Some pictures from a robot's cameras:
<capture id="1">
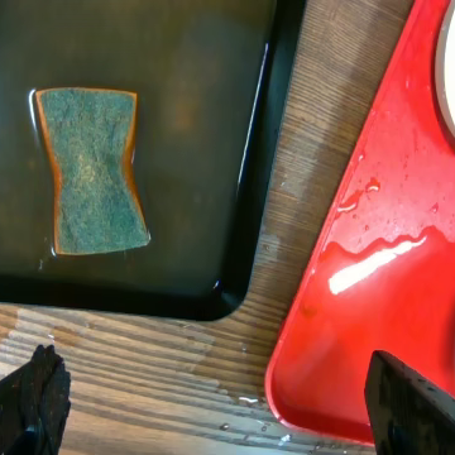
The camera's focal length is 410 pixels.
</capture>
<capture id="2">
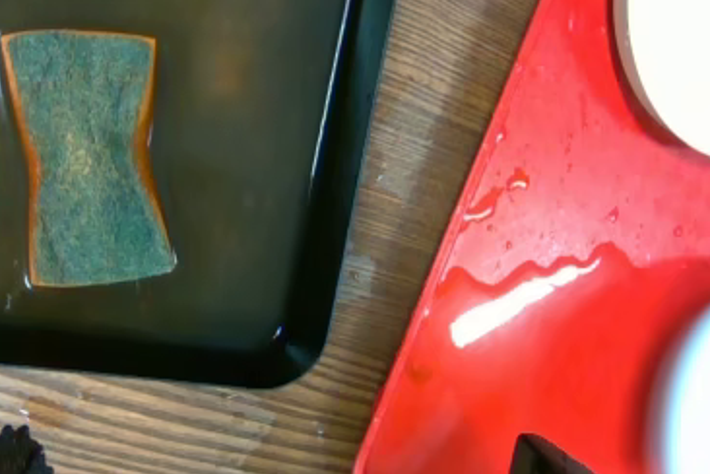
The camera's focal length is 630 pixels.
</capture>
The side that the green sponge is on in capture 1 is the left.
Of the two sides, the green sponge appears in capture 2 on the left.
